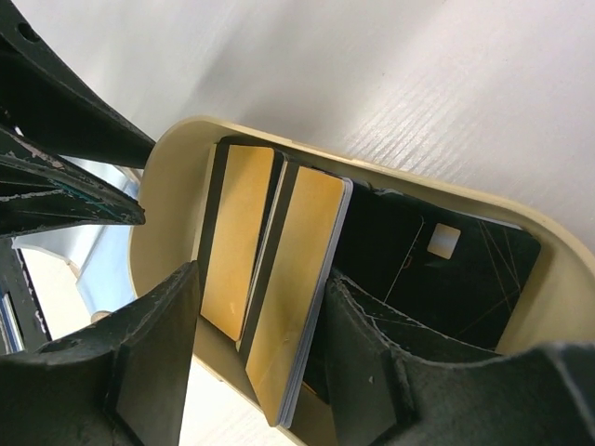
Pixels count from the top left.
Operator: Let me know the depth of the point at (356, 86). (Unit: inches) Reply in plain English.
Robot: The point at (356, 86) sits 7.1 inches from the camera.
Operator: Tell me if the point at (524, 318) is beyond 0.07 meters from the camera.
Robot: Yep
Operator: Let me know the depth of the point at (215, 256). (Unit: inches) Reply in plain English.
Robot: The camera sees the point at (215, 256) at a depth of 7.4 inches.
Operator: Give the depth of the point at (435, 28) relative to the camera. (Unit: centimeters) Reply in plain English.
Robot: From the viewpoint of this photo, the point at (435, 28) is 16.2 centimeters away.
